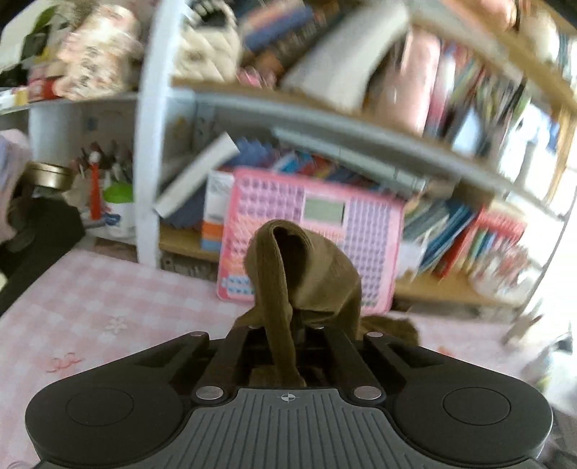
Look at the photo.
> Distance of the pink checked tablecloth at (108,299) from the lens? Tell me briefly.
Roughly 33.1 cm.
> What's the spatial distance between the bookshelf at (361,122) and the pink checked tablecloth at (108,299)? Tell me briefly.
Around 46.3 cm, point to point.
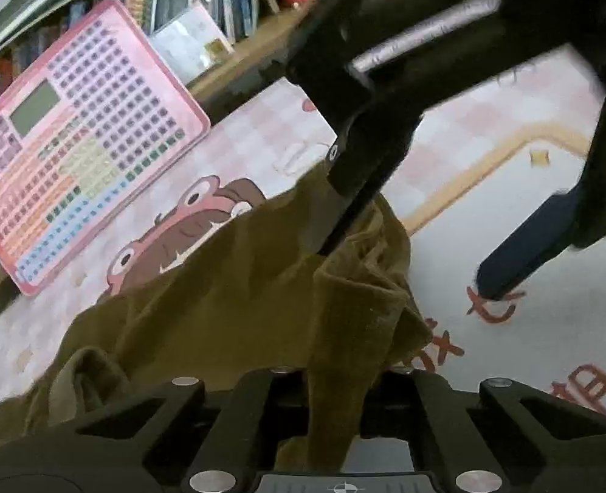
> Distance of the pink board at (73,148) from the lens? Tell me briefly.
Roughly 47.0 cm.
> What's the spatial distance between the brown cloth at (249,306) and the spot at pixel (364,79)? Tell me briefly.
Around 16.4 cm, point to point.
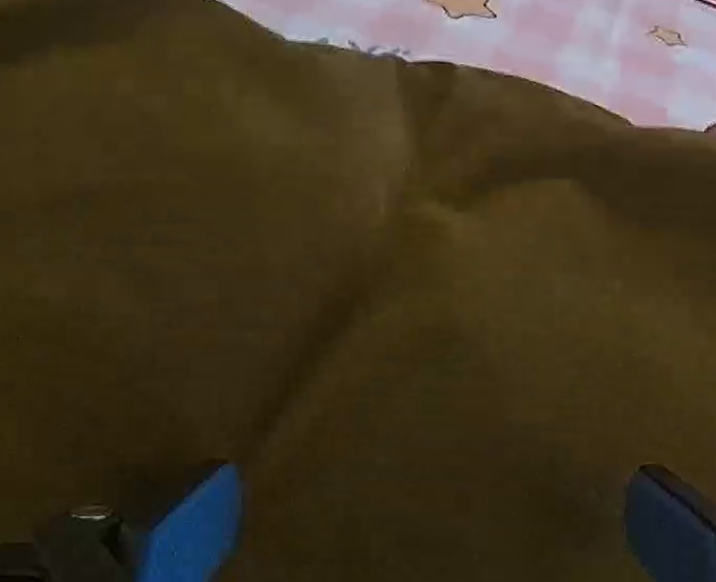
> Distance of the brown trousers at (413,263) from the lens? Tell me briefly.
Roughly 19.6 cm.
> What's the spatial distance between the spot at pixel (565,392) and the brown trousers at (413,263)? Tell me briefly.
Around 4.9 cm, point to point.
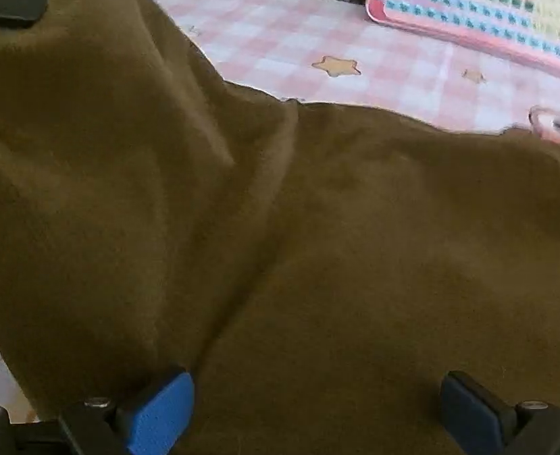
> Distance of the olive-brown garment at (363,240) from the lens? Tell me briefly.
Roughly 19.6 cm.
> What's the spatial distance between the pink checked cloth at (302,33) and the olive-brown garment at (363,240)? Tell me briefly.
Around 26.5 cm, point to point.
